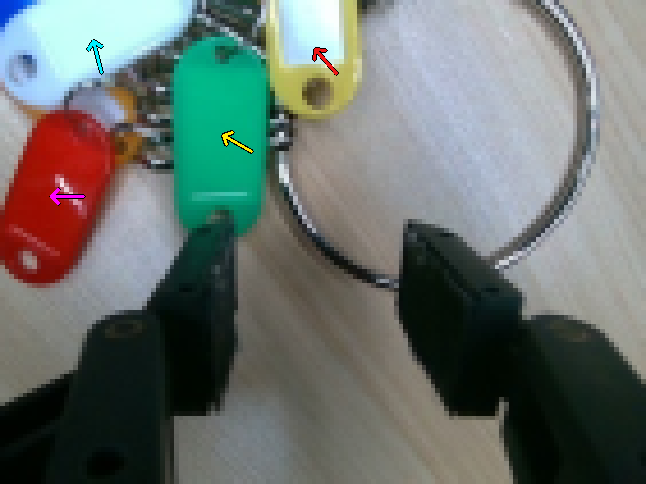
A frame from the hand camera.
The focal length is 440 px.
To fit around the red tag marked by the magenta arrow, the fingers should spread 2cm.
